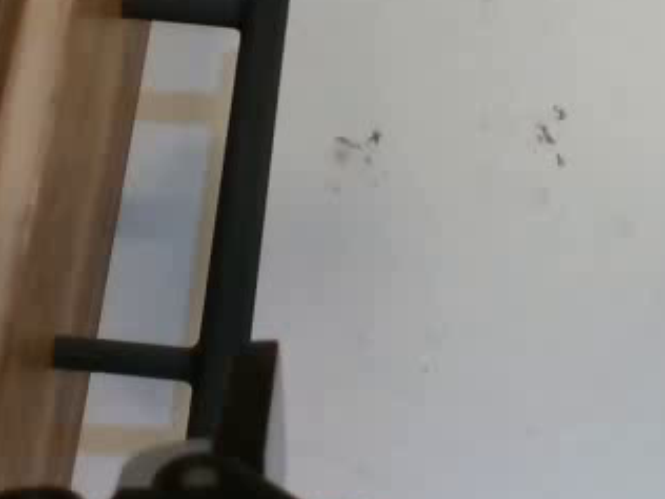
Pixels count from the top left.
Tell me how far into the scene the spot at pixel (535, 493) sits, measured from the camera. Answer in mm.

I'd estimate 417 millimeters.

Let me check the distance from the spot at pixel (11, 428) to the black handle at (238, 175). Answer in mm.

About 108 millimeters.

Can you tell how far the black handle at (238, 175) is from the camera in mm?

About 396 millimeters.

how far away is the spot at pixel (533, 72) from the camera in this shot
Answer in mm.

Its depth is about 484 millimeters.

Which has more distance from the camera: the spot at pixel (3, 308) or the spot at pixel (272, 127)?

The spot at pixel (272, 127) is further away.

What distance is the spot at pixel (226, 308) from the camera at in mm?

Depth: 385 millimeters.

